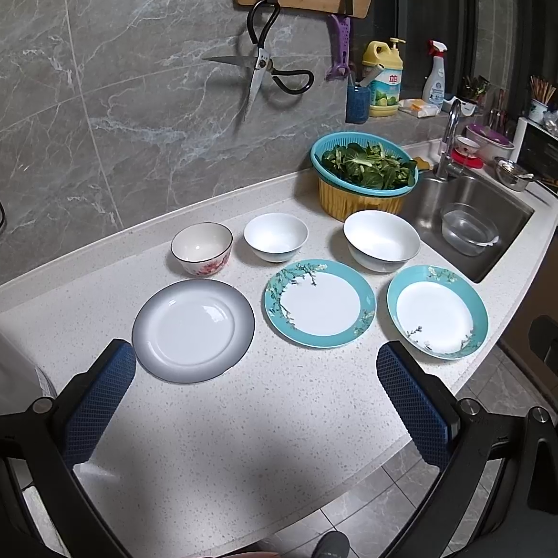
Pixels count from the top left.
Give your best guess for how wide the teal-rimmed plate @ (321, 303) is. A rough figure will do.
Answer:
0.22 m.
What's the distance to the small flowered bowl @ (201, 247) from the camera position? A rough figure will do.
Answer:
0.67 m.
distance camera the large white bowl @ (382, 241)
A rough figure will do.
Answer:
0.66 m.
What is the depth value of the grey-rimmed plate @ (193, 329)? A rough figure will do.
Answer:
0.53 m.
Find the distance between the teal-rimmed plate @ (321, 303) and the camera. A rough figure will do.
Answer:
0.55 m.
